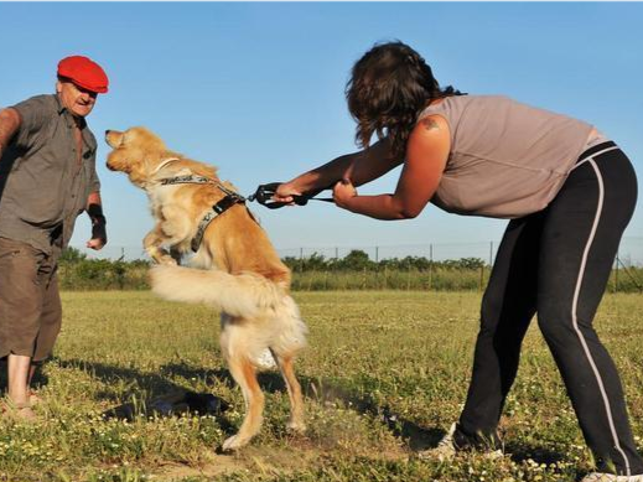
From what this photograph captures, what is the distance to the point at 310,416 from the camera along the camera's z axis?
17.1 feet

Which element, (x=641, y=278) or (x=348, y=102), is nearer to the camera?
(x=348, y=102)

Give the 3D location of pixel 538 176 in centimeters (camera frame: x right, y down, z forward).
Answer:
(102, -30, 376)

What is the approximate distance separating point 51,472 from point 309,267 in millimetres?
33929

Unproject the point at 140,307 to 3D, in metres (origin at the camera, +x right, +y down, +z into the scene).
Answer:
(-4.32, 1.60, 18.79)

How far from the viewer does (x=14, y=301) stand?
568 centimetres

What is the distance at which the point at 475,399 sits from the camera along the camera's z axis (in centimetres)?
440

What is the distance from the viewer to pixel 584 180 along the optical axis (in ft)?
12.3

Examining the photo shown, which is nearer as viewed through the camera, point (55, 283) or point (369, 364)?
point (55, 283)

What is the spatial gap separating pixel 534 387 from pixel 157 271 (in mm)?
3213

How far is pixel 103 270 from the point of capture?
32781mm

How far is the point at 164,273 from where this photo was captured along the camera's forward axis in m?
4.79

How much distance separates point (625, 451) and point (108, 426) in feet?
9.47

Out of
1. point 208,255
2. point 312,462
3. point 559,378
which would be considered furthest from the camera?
point 559,378

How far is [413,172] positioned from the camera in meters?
3.69

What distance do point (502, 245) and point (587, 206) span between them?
698 mm

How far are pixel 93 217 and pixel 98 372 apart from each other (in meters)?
1.76

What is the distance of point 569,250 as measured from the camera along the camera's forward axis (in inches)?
146

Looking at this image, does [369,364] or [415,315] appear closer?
[369,364]

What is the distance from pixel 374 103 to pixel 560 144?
2.97ft

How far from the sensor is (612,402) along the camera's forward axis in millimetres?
3600

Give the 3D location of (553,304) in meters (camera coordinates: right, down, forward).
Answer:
(1.07, 0.29, 3.70)

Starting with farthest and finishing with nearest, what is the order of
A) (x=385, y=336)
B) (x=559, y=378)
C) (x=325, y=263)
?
1. (x=325, y=263)
2. (x=385, y=336)
3. (x=559, y=378)
